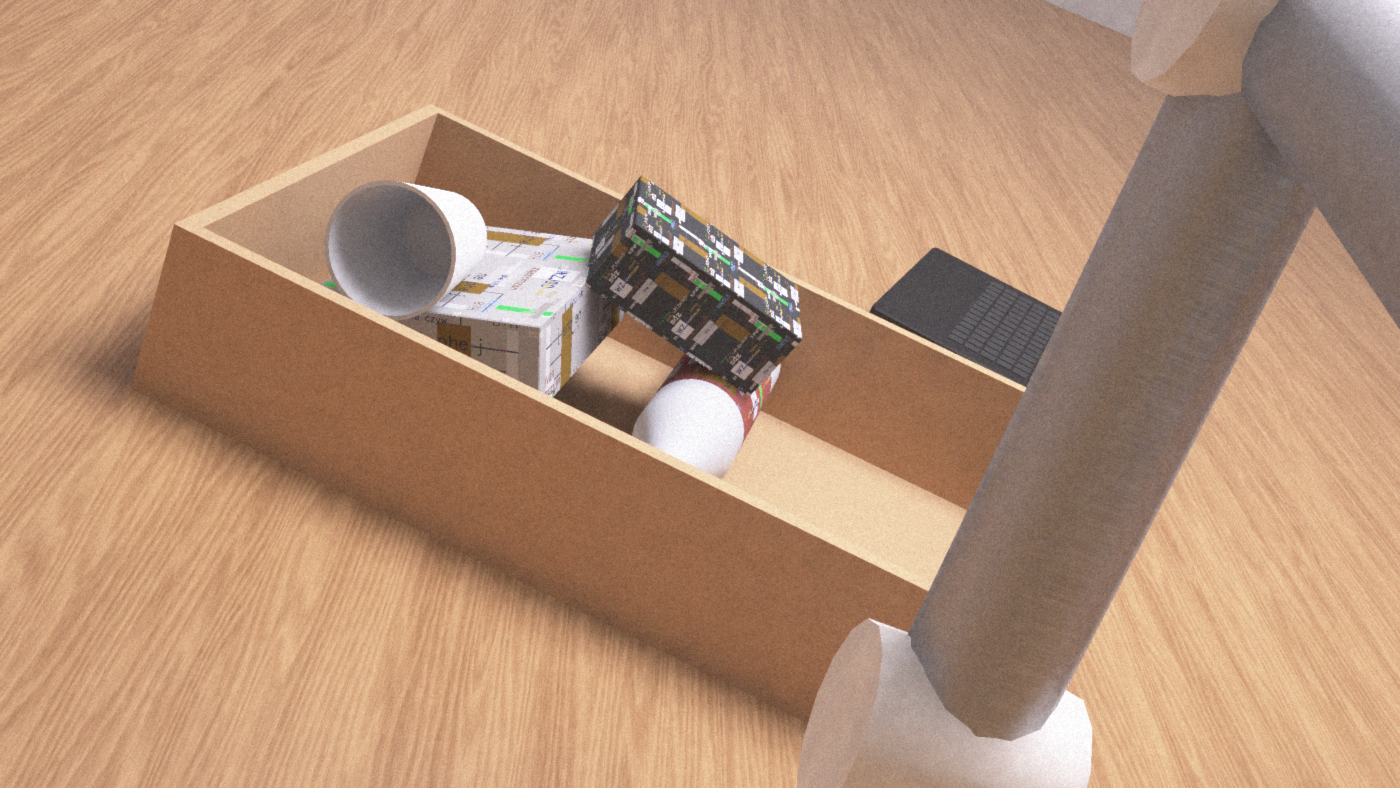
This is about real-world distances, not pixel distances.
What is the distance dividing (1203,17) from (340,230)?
0.608 metres

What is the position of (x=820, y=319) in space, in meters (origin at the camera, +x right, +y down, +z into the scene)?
(0.099, -0.061, 1.269)

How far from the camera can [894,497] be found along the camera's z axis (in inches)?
49.85

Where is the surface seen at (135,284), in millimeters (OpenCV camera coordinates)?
(-402, -78, 1094)

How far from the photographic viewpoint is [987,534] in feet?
2.140

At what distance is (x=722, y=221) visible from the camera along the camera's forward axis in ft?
5.581

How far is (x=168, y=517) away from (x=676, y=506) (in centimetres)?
29.4

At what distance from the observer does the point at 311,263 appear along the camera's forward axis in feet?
3.796

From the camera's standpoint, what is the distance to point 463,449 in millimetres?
940

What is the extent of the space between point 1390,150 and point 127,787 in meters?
0.587

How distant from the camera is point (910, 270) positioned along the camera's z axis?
69.70 inches

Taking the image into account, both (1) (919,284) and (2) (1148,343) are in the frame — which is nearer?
(2) (1148,343)

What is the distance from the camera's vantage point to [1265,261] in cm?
60.7

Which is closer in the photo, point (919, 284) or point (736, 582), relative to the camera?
point (736, 582)

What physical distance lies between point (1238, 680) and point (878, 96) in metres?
1.503

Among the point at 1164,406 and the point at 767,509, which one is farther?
the point at 767,509

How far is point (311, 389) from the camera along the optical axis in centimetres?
95.0

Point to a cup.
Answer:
[402, 246]
